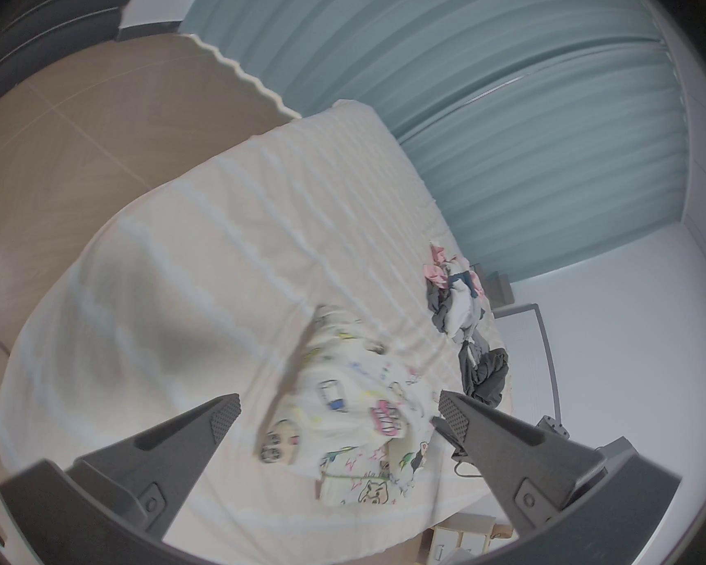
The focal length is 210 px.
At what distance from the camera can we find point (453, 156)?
1171 mm

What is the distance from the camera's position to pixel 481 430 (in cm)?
6.1

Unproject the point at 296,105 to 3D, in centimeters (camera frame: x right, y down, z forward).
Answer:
(-34.4, -113.7, 110.3)

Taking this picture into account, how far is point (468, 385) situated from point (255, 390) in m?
0.747

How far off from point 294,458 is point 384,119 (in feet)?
4.855

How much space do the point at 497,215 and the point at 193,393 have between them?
6.064ft

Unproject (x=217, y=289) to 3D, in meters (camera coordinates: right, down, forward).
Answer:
(-0.133, 0.006, 0.187)

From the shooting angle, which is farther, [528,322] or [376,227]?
[528,322]

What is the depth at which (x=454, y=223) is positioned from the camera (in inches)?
61.29

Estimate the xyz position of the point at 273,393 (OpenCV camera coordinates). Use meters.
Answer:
(-0.081, 0.114, 0.193)

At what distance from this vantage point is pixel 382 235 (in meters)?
0.502

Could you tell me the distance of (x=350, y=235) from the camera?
1.308ft

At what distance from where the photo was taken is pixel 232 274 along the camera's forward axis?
0.672ft

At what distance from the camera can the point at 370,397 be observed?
215 mm

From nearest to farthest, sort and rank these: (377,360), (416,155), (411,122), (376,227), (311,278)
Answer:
(377,360) < (311,278) < (376,227) < (411,122) < (416,155)

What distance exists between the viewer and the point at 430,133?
3.586 ft

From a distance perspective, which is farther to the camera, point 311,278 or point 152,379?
point 311,278

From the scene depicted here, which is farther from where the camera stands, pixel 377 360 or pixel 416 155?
pixel 416 155

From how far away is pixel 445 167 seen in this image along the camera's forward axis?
1241 millimetres

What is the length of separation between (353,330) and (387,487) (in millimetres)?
250

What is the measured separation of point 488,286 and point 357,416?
7.264 ft

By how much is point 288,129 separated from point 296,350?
42.5 cm

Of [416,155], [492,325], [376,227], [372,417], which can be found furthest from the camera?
[492,325]
